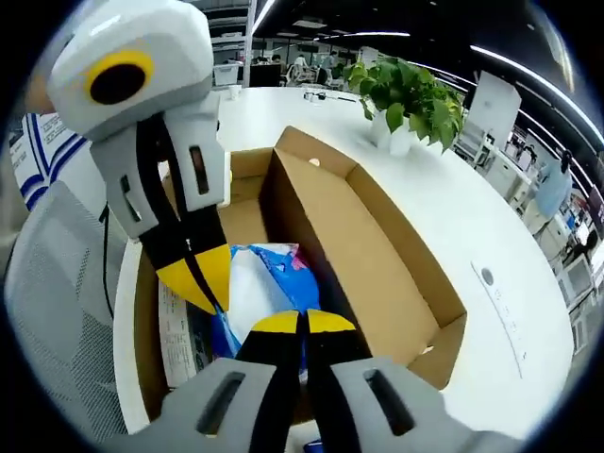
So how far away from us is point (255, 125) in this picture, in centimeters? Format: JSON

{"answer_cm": 58.0}

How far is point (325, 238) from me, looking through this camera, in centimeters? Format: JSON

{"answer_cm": 16.5}

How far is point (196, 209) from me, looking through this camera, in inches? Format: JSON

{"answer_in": 3.7}

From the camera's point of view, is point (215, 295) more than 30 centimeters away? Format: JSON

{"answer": false}

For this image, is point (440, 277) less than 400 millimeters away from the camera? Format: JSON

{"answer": true}

